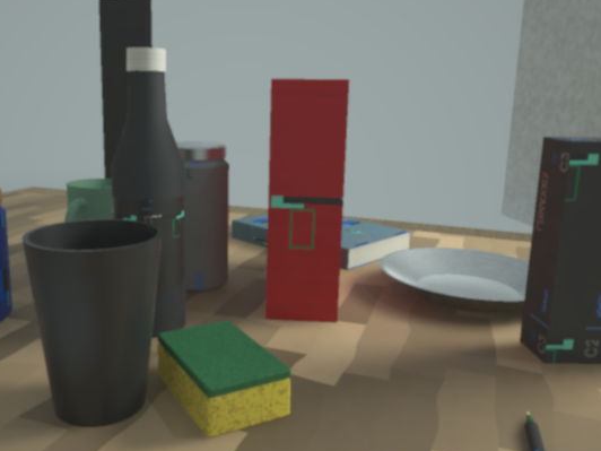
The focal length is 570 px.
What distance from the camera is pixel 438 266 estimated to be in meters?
0.663

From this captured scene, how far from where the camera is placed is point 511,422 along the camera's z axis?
37.0 cm

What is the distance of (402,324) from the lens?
20.22 inches

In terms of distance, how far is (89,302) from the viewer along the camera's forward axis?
306mm

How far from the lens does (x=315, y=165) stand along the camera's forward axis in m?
0.478

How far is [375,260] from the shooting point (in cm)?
70.6

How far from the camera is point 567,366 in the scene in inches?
17.76

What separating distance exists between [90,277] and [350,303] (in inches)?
12.15

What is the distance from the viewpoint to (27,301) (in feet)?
1.709

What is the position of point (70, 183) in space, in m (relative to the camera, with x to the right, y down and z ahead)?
(-0.272, -0.049, 0.645)

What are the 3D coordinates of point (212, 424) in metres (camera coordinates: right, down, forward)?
(-0.051, 0.115, 0.327)

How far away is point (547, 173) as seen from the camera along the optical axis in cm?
44.8

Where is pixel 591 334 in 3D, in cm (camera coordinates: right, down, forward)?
(21.6, 8.1, 45.2)

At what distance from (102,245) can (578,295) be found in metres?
0.348
